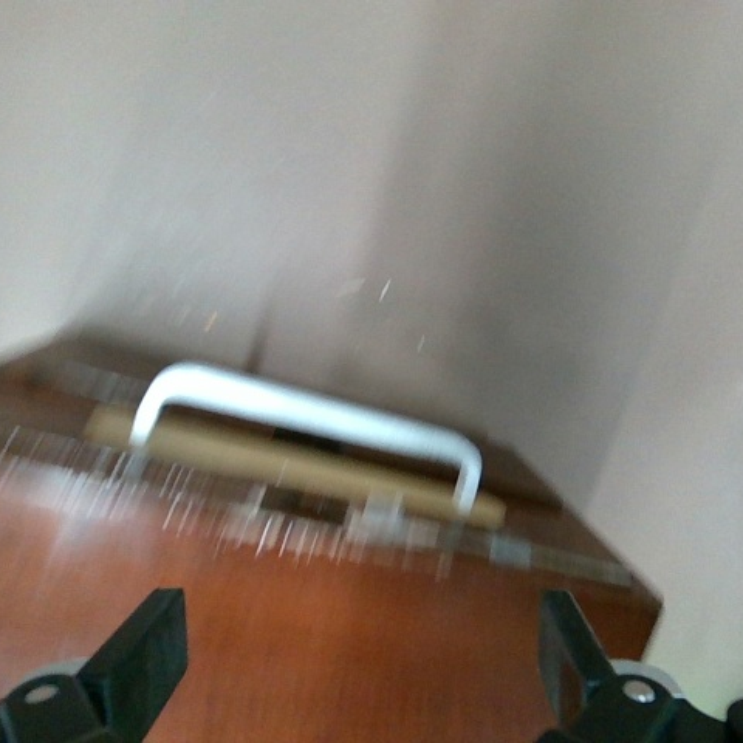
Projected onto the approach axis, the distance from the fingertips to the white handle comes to 111 mm.
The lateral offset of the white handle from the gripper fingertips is 83 mm left.
